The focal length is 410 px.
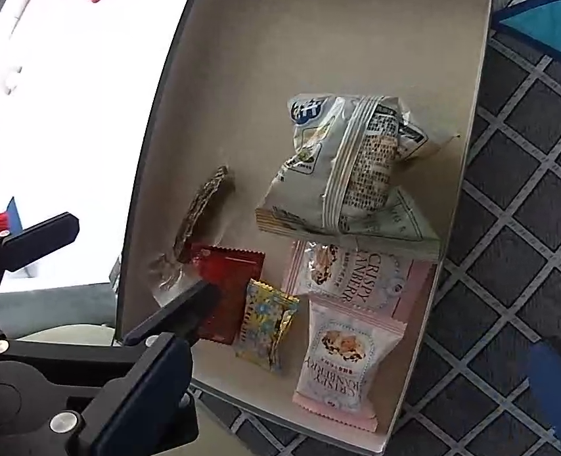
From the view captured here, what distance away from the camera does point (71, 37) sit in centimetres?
146.7

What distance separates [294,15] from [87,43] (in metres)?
1.519

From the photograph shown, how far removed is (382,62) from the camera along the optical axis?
0.222m

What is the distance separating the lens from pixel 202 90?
269mm

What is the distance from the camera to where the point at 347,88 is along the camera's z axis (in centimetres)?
23.0

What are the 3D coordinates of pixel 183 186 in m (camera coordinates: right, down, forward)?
(-0.067, -0.028, 0.276)

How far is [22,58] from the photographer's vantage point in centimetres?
168.9

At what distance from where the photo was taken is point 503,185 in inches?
7.70

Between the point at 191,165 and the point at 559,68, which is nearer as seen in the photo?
the point at 559,68

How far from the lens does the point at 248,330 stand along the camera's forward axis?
25.4 centimetres

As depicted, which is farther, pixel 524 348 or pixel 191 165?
pixel 191 165

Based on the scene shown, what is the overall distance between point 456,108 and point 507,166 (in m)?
0.043

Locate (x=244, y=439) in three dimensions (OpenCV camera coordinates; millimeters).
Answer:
(-31, 146, 258)

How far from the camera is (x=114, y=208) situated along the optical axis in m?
1.246

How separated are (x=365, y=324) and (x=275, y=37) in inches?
7.54

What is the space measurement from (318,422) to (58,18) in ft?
6.780

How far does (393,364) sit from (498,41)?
200 millimetres

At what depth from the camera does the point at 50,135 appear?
145.0 centimetres

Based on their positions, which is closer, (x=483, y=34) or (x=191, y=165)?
(x=483, y=34)

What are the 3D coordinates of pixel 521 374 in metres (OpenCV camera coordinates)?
(0.130, 0.084, 0.187)

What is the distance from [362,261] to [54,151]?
1576 millimetres
